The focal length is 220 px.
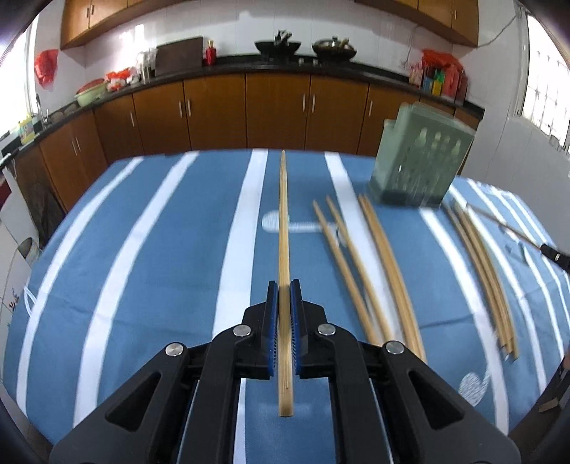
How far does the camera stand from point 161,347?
0.136 m

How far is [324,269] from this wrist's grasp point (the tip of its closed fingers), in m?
0.082

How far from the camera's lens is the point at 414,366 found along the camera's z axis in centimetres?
5.0

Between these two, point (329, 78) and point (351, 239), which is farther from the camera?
point (329, 78)

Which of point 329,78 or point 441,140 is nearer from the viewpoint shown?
point 441,140

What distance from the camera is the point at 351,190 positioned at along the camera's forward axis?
304 millimetres

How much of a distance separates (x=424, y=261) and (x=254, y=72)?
4.112 feet

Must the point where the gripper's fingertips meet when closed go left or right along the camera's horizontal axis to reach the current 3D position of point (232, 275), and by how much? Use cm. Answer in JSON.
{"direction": "left", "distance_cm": 4.7}

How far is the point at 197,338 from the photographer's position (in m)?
0.147

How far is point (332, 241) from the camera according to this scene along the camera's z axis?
0.743ft

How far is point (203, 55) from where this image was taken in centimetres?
121.9

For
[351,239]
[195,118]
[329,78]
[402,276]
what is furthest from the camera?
[195,118]

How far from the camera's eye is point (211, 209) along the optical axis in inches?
10.14

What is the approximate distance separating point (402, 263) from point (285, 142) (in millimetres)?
1279

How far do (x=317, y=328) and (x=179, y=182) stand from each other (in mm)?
301

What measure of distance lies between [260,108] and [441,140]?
1.177m

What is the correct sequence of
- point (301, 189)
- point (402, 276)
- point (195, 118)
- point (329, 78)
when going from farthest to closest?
point (195, 118) → point (329, 78) → point (301, 189) → point (402, 276)

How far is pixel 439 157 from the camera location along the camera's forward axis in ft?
0.743

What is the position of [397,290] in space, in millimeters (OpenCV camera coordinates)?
(106, 55, 183)

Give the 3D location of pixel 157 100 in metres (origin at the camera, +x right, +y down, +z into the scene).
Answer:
(-0.780, -0.804, 1.006)

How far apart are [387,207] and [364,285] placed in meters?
0.141

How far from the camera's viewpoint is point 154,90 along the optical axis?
957mm

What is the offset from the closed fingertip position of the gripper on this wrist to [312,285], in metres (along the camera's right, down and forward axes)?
(0.025, 0.013, 0.060)

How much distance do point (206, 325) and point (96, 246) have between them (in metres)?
0.185

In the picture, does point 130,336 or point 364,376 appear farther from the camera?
point 130,336

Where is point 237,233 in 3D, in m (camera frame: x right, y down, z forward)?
(-0.050, 0.002, 0.231)

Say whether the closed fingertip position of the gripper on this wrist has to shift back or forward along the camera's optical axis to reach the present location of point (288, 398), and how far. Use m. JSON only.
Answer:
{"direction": "back", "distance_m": 0.051}
